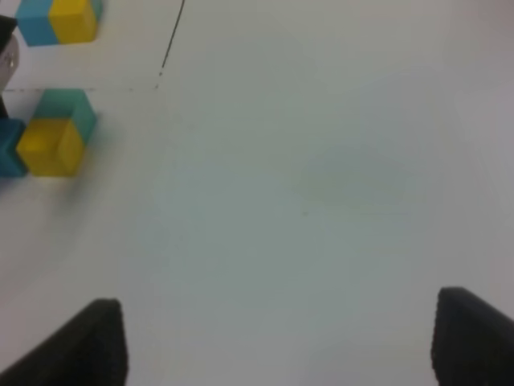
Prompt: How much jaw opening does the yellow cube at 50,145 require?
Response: about 5.8 cm

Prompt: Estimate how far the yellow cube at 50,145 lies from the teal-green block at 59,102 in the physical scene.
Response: about 5.5 cm

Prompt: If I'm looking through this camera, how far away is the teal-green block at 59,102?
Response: about 45.9 cm

